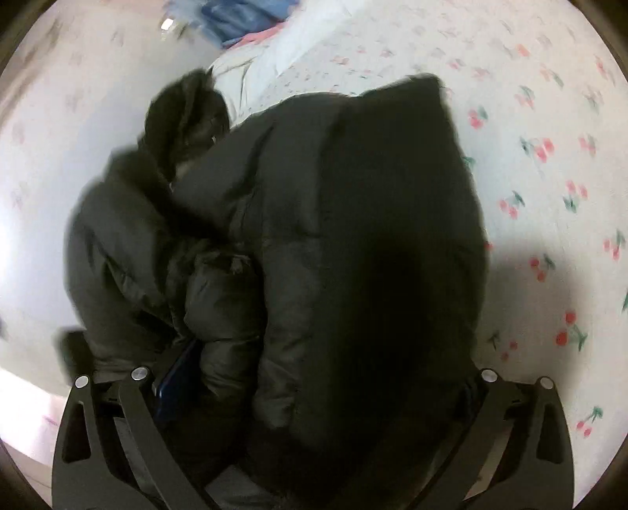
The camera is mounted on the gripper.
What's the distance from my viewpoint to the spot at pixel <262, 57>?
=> About 483 millimeters from the camera.
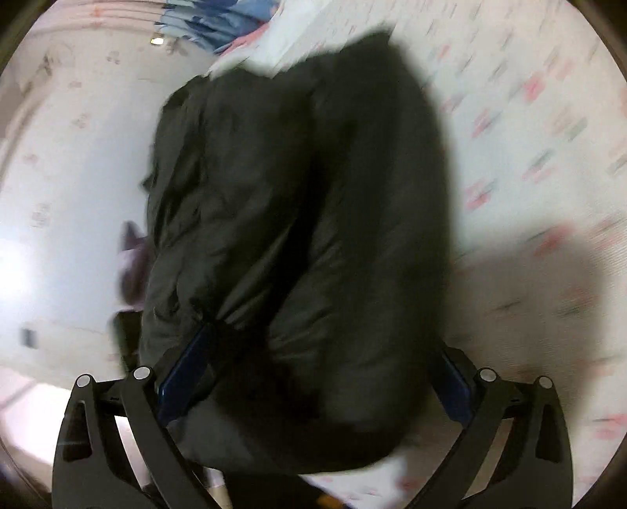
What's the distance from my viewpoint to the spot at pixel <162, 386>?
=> About 62 millimeters from the camera.
